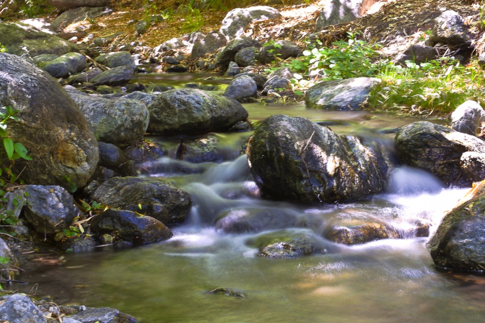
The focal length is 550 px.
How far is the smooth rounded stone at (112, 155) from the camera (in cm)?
539.1
